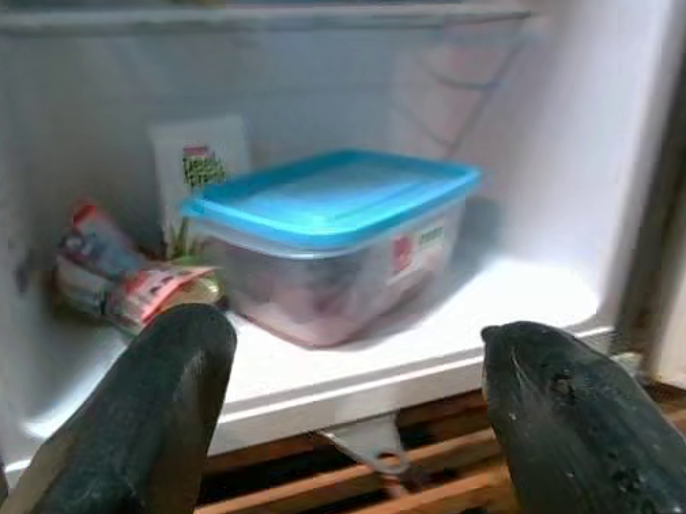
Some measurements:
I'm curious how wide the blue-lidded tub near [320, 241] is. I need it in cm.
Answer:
16.6 centimeters
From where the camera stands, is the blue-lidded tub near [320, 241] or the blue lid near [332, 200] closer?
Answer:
the blue-lidded tub
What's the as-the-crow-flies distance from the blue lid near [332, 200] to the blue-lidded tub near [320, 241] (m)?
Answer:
0.056 meters
